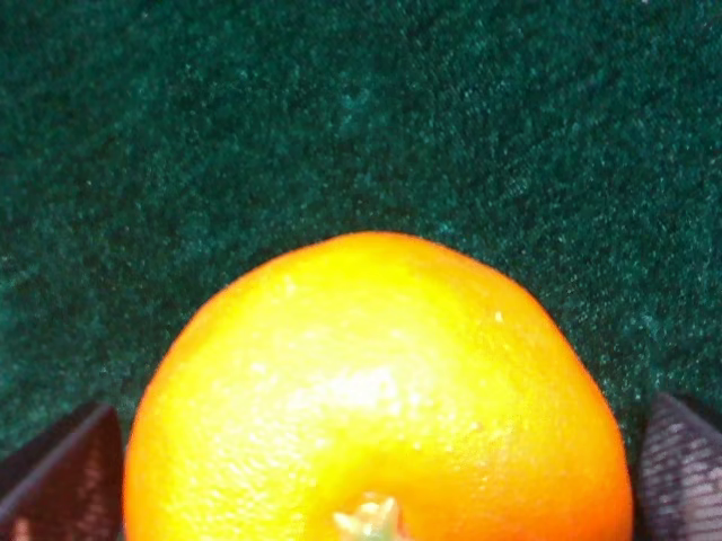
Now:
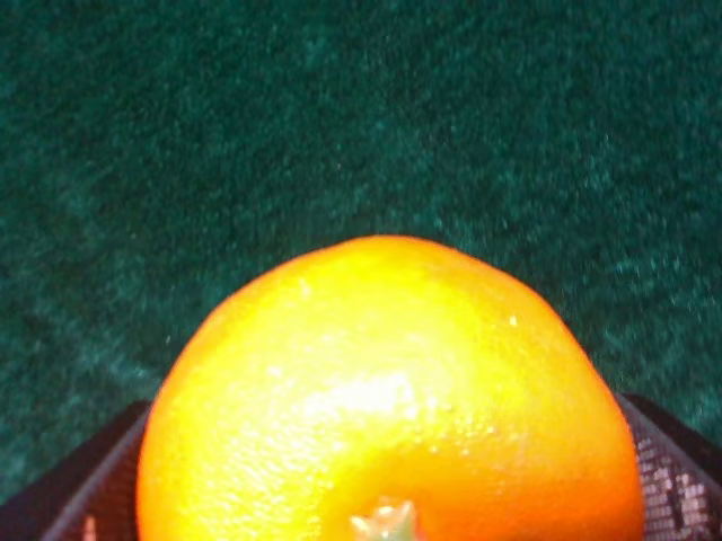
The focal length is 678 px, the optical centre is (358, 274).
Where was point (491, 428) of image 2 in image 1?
moved
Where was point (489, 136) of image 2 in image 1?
[620, 259]
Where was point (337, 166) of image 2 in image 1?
hidden
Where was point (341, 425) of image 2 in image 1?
moved
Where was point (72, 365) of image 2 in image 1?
out of view
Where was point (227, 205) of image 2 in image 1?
hidden
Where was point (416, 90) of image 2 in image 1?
[509, 181]
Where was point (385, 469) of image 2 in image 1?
moved
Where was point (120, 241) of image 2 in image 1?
[40, 381]
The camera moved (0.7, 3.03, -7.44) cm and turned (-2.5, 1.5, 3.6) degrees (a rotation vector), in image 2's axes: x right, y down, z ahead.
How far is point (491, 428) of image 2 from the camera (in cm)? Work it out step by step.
Same point in image 1: it moved, so can't triangulate
Depth ≈ 7.8 cm
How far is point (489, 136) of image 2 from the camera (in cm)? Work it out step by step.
Same point in image 1: (620, 259)
Lens distortion: small
Corrected for the turn = (620, 259) rotated by (2.5, -1.5, -3.6) degrees = (598, 214)
Shift in x = 598 - 489 = 109 px
Pixels from centre = 598 - 358 = 240 px
Depth = (focal length * move right - pixels from centre * move ahead) / shift = (678 * 0.7 - 240 * (-7.44)) / 109 = (474.6 - (-1785.6)) / 109 = 2260.2 / 109 = 20.7 cm
